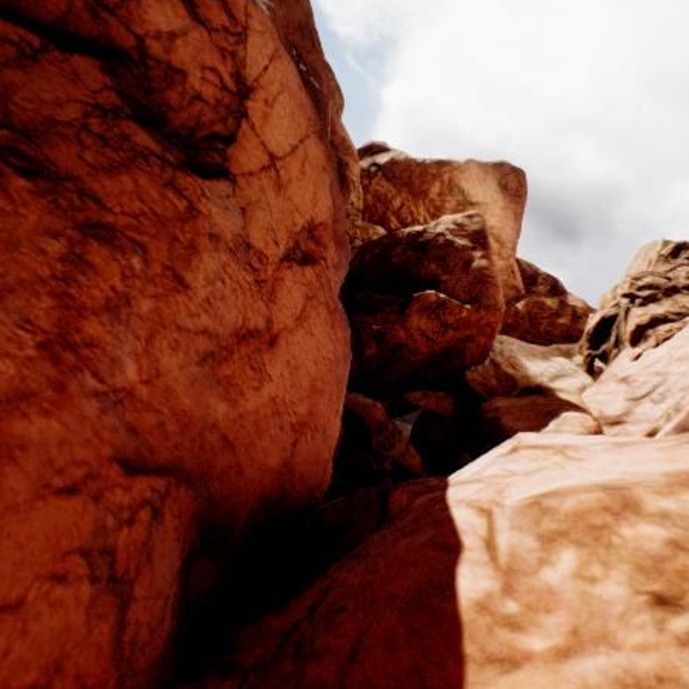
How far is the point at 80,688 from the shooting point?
17.9ft

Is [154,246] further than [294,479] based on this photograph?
No

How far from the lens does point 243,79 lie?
1103 cm

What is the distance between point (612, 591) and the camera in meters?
5.69

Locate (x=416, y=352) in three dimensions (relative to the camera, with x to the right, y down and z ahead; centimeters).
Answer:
(418, 31, 2822)

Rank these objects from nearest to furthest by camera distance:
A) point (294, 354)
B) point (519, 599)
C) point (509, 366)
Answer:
point (519, 599) → point (294, 354) → point (509, 366)

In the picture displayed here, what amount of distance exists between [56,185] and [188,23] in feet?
19.8

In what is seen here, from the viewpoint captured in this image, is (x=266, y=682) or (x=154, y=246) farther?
(x=154, y=246)

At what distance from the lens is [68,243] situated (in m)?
6.31

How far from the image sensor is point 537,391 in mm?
29184

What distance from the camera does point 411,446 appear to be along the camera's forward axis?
31816 mm

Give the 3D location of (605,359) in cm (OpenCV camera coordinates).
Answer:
(1743, 82, 3213)

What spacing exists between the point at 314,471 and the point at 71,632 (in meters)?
7.48

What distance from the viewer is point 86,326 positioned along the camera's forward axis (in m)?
6.23

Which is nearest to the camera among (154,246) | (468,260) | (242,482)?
(154,246)

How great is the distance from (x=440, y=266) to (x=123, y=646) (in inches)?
1039

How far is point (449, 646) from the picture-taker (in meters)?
5.85

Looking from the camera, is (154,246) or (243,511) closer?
(154,246)

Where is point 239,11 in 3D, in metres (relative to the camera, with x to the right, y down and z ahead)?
(-2.52, -8.03, 11.09)

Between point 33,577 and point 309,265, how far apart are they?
9023mm

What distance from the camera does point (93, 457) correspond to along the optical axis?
5741mm

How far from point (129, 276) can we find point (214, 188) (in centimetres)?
346

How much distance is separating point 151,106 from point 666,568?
432 inches
